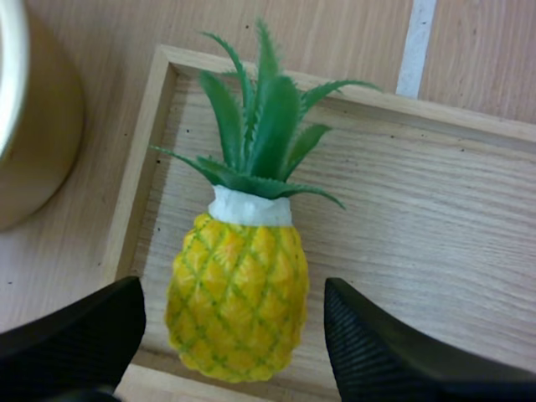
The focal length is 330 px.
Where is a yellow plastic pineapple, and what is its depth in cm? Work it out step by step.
Location: (239, 293)
Edge pixels: (188, 367), (285, 75)
Span in the image = sqrt((285 - 188)^2 + (367 - 75)^2) = 308 px
Physical span ≈ 10.4 cm
Distance = focal length * physical span / span in the image = 330 * 10.4 / 308 = 11.1 cm
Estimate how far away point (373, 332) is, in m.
0.075
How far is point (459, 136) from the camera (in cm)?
16.1
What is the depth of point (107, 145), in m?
0.180
